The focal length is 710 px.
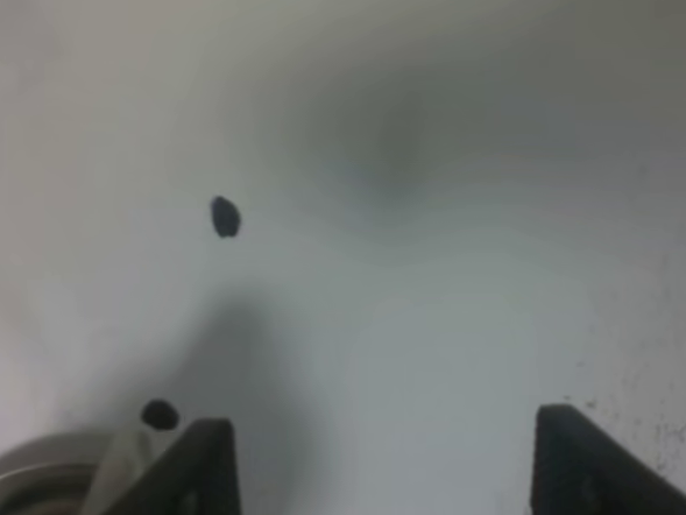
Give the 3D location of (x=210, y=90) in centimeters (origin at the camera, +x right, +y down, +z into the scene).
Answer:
(-3.7, -4.7, 20.0)

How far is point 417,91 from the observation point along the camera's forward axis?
0.685ft

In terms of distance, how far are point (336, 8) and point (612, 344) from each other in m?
0.135

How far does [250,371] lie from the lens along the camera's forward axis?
0.698 ft

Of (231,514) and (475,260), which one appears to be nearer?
(231,514)

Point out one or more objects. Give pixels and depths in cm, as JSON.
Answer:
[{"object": "teapot", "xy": [32, 498], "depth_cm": 20.4}]

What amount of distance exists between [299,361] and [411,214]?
0.056 metres

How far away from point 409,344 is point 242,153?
0.252 feet

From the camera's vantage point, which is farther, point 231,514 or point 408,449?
point 408,449

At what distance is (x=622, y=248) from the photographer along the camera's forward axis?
22.5 cm

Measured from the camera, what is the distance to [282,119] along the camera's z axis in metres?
0.204

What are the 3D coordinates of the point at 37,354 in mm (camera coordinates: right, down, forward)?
(-86, 27, 202)

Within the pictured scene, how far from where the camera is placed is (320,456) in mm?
221

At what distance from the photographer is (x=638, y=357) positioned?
0.757 feet

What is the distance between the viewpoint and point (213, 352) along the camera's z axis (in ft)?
0.690

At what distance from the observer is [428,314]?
0.219 meters

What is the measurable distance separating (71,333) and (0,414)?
3.0cm
